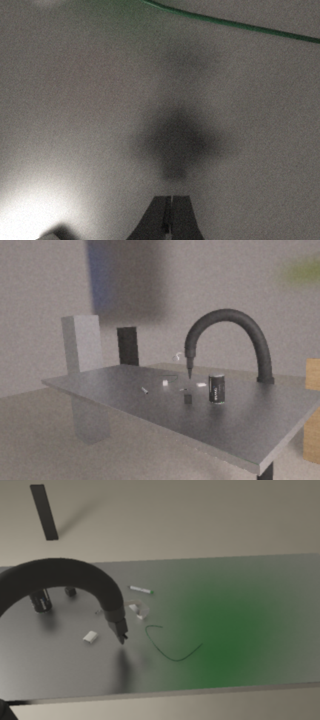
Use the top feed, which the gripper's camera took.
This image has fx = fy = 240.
<question>The spot at x=265, y=214: more than 20 cm from the lens or not?</question>
<answer>no</answer>
<question>What's the z-distance of the spot at x=270, y=117 from the camera?</question>
<answer>12.4 cm</answer>
<question>How far does the camera sit from the spot at x=215, y=78?</question>
<answer>12.3 cm</answer>
<question>Which is closer: the spot at x=280, y=49, the spot at x=7, y=127?</question>
<answer>the spot at x=280, y=49</answer>
<question>The spot at x=9, y=90: more than 7 cm from the lens or not?</question>
<answer>yes</answer>
